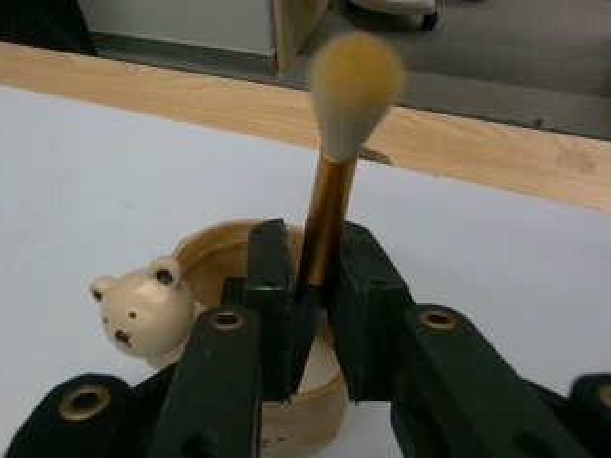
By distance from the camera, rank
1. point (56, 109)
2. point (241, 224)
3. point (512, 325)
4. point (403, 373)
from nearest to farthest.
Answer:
point (403, 373)
point (241, 224)
point (512, 325)
point (56, 109)

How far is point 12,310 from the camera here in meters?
0.217

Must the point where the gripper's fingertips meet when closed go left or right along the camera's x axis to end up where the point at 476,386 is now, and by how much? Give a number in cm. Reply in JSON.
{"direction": "right", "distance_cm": 2.4}

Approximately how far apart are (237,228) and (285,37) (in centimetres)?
141.2

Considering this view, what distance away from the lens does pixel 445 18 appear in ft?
5.483

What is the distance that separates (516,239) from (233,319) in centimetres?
21.7

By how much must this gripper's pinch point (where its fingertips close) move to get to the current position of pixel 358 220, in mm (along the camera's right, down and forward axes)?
(32, -14, 142)

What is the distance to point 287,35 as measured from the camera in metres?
1.411

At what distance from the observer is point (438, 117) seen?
0.348 m

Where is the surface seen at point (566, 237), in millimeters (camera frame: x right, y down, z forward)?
(146, 5, 245)

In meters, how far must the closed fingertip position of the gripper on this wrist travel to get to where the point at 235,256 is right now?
0.057

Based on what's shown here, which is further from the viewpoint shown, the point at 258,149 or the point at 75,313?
the point at 258,149

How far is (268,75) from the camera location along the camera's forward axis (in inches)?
56.12

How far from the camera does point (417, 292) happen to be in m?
0.224

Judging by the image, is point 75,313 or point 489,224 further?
point 489,224

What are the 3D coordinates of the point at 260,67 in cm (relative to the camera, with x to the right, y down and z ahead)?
(-16.0, -56.8, 144.8)

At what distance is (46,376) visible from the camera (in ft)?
0.637

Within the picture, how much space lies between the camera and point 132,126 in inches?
12.45

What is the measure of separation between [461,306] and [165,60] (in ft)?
5.079

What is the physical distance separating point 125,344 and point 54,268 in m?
0.162

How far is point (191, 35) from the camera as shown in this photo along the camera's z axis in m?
1.442

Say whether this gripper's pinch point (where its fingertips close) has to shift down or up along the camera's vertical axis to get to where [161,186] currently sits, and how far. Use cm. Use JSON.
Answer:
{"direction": "up", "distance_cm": 3.8}

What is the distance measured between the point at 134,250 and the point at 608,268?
26.3cm

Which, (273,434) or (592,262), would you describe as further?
(592,262)

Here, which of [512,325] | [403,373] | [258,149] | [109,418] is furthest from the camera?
[258,149]

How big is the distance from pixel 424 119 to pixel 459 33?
1.484 m

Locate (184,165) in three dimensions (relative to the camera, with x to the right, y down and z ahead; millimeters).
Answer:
(-86, -45, 288)
